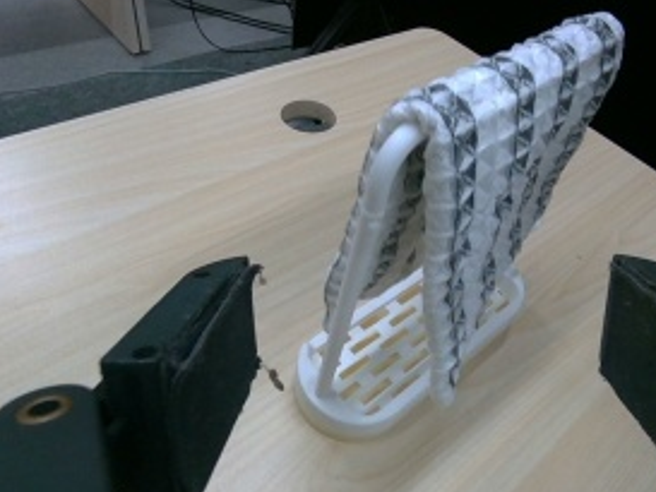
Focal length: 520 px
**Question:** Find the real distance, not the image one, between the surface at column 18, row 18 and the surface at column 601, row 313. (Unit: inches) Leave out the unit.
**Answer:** 74.9

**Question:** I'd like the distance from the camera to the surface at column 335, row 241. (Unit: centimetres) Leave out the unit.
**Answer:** 37.3

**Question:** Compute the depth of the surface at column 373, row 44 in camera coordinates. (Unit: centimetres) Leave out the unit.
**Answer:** 57.4

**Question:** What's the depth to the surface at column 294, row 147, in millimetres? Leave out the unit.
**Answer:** 440

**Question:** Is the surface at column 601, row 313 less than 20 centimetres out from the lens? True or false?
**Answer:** false

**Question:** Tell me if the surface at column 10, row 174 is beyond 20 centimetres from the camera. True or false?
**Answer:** true

